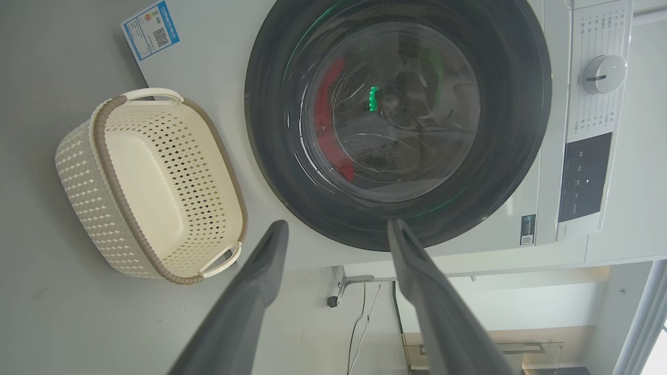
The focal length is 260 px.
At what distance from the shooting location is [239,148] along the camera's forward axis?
1.517 ft

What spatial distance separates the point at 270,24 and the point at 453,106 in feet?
0.95

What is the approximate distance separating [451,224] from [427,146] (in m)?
0.13

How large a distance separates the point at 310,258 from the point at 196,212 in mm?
234

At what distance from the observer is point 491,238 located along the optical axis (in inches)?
18.22

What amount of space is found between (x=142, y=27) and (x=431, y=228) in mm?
566

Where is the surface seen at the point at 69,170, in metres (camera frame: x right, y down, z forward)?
(-0.301, -0.012, 0.277)

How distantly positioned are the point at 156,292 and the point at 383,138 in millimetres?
491

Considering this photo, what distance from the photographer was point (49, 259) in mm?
312

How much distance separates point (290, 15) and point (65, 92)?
0.34 metres

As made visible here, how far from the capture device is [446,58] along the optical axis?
1.202 ft

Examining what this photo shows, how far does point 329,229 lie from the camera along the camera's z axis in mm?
462

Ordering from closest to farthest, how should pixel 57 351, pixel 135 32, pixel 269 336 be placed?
1. pixel 57 351
2. pixel 135 32
3. pixel 269 336

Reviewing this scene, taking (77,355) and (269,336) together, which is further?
(269,336)

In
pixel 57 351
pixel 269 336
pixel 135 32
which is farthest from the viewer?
pixel 269 336

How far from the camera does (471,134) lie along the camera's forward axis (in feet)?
1.26

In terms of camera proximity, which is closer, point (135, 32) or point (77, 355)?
point (77, 355)

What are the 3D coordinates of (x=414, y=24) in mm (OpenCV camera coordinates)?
(114, -222, 358)

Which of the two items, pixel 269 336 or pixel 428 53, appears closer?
pixel 428 53

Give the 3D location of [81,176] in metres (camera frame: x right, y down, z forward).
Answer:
(-0.279, -0.005, 0.272)

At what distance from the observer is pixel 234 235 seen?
0.44 metres

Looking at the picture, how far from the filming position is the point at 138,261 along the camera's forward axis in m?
0.31

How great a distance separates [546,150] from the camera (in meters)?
0.39
